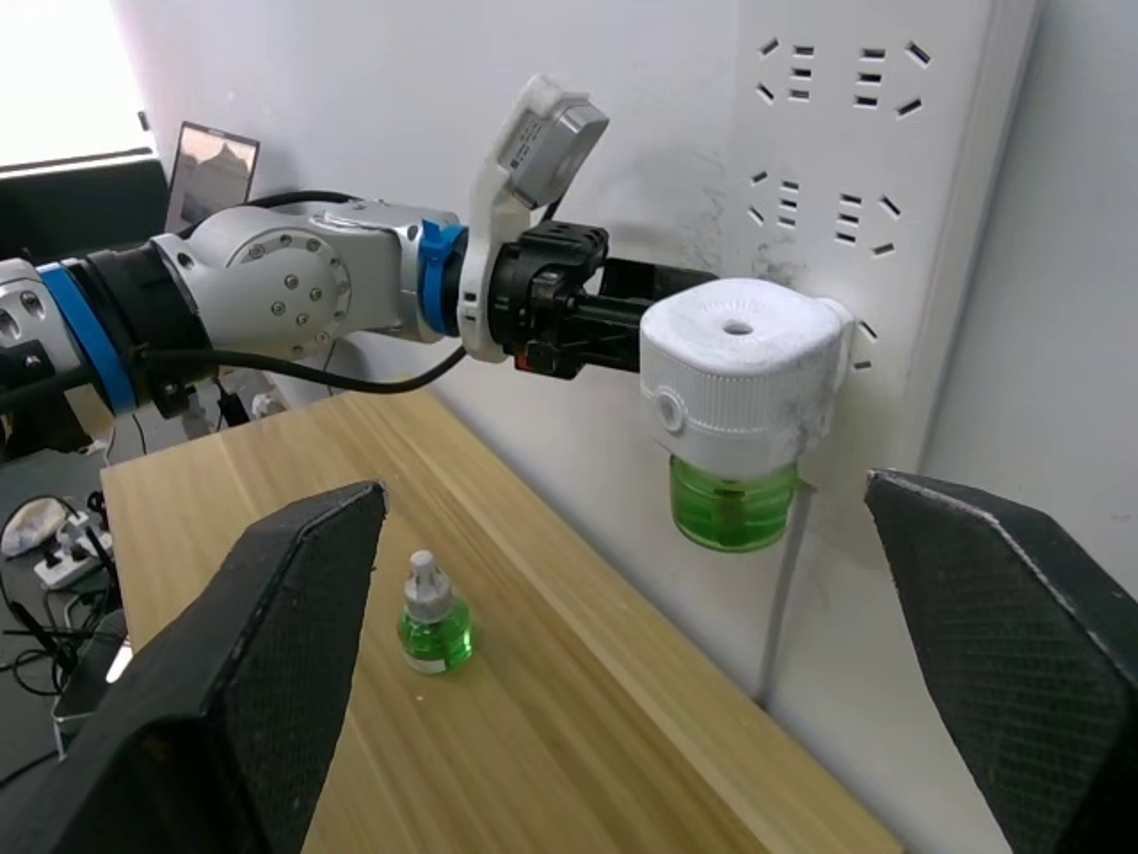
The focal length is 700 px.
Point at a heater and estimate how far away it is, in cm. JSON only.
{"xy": [738, 365], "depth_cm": 19.6}
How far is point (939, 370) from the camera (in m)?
0.22
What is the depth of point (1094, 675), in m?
0.06
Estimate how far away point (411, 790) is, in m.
0.34
